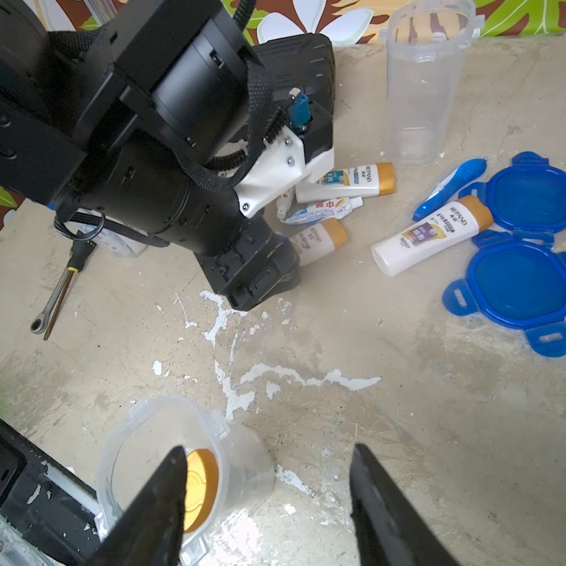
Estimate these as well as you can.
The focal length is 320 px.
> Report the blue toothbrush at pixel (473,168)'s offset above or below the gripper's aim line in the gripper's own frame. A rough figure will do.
3 cm up
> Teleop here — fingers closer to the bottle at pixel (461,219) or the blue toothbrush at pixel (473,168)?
The bottle
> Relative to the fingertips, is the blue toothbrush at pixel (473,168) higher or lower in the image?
Higher
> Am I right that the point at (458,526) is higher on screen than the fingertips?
No
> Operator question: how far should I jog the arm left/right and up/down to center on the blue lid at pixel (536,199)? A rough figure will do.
28 cm to the right / 1 cm up
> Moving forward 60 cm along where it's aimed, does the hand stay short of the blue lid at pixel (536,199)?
No
